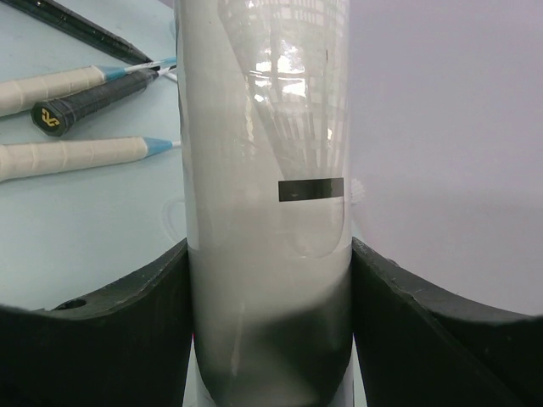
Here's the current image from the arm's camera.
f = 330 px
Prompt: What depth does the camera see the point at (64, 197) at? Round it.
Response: About 28 centimetres.

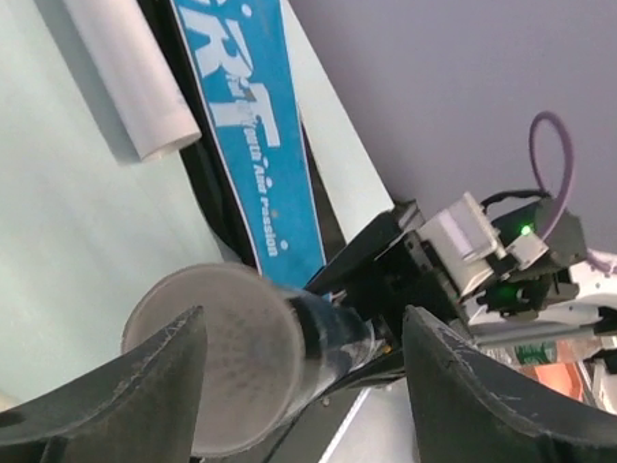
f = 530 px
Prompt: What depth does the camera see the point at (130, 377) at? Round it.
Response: About 9 centimetres.

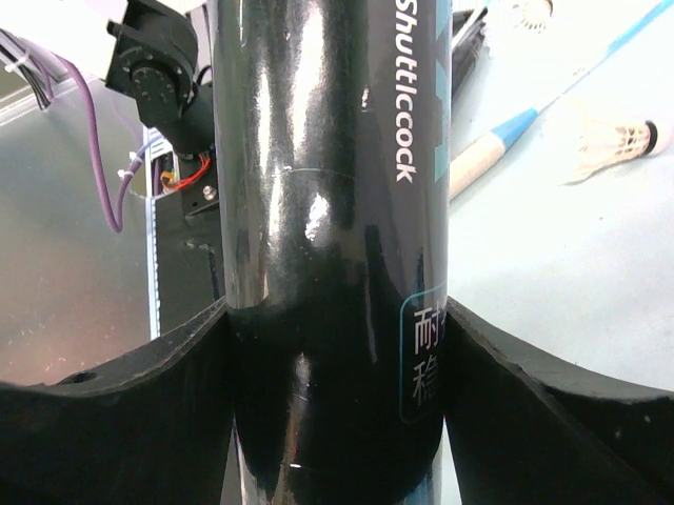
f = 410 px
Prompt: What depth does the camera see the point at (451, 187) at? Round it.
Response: About 34 centimetres.

